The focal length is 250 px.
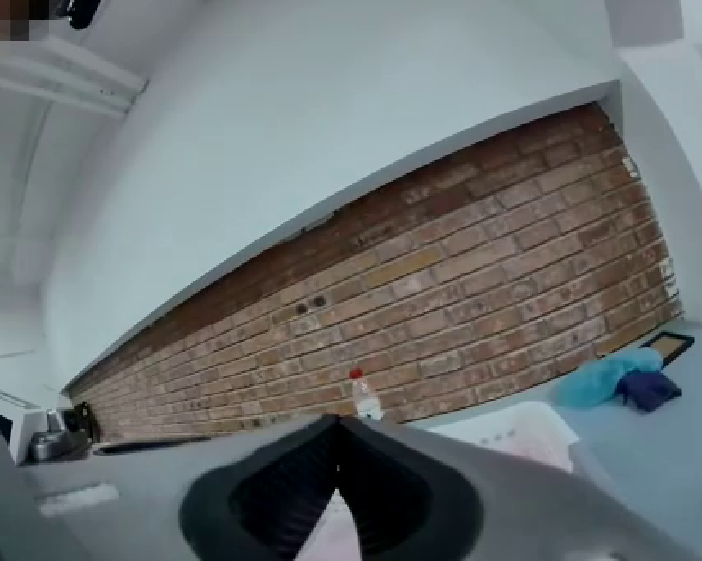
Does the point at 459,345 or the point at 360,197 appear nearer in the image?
the point at 459,345

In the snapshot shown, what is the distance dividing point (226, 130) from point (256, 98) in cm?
14.9

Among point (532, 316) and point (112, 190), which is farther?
point (112, 190)

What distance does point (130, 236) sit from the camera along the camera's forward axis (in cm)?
95.2

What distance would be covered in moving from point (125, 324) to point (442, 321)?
1.456 m

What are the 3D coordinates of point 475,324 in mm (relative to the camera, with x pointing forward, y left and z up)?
(629, -337, -116)

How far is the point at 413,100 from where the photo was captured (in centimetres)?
54.5

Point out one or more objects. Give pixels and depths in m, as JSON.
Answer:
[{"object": "basket", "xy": [526, 432], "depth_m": 0.210}]

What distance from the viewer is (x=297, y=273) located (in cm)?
79.9

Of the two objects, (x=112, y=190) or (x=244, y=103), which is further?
(x=112, y=190)

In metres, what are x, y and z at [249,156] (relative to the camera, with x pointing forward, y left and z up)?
(0.701, 0.313, 0.395)

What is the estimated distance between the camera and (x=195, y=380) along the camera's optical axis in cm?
97.9

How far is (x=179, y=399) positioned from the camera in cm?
103.4

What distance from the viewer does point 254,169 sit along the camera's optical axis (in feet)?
2.275

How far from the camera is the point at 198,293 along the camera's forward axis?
0.956 m

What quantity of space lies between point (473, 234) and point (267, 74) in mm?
840

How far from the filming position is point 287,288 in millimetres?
812

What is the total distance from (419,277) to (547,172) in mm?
469
